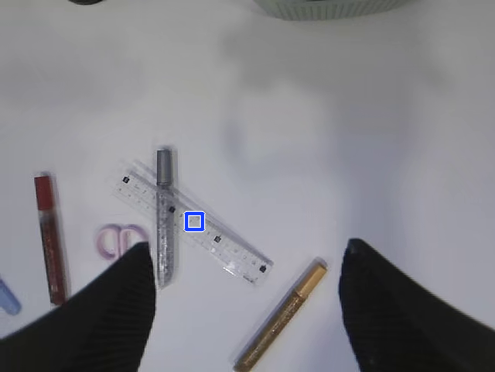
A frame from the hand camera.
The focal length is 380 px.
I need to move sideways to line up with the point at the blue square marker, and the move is 0.044 meters left.
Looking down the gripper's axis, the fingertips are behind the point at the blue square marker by 0.204 meters.
